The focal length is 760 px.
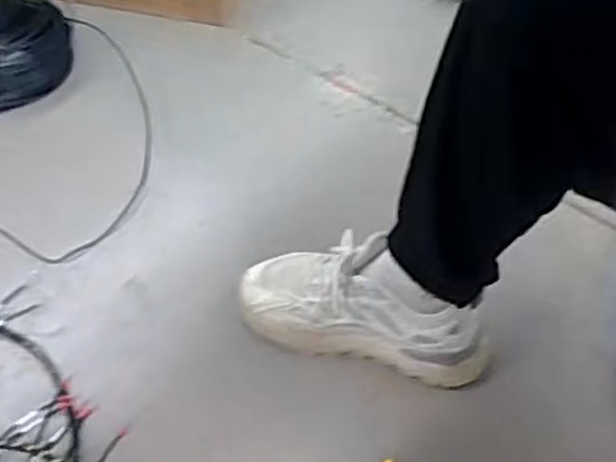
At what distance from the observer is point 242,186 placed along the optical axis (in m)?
0.90

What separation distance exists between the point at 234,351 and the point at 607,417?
350 millimetres

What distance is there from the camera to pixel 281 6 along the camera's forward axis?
42.24 inches

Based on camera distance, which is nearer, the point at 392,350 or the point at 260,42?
the point at 392,350

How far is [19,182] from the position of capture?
873 millimetres

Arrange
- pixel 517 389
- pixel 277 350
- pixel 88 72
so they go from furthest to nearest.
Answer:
pixel 88 72 → pixel 277 350 → pixel 517 389

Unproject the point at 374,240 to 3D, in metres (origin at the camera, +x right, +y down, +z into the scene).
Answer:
(0.061, 0.009, 0.697)

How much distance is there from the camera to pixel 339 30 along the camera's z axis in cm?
107.6

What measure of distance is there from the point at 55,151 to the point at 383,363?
0.47m

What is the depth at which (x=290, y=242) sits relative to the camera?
0.86 metres

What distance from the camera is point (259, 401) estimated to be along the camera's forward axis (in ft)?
2.37

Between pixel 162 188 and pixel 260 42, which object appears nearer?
pixel 162 188

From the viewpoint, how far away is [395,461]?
0.68m

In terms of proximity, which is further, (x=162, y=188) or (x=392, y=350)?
(x=162, y=188)

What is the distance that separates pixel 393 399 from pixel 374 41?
56.3 centimetres

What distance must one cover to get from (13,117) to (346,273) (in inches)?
19.45

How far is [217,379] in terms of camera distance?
737 millimetres

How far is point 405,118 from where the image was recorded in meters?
0.98

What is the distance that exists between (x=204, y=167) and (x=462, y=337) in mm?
381

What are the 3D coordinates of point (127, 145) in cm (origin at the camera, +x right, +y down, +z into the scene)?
(-21.7, -10.2, 91.1)

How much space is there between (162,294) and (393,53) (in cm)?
49.8

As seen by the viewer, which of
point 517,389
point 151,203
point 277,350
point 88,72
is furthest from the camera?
point 88,72

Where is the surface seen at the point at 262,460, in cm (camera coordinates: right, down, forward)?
(-4.2, 20.8, 68.2)
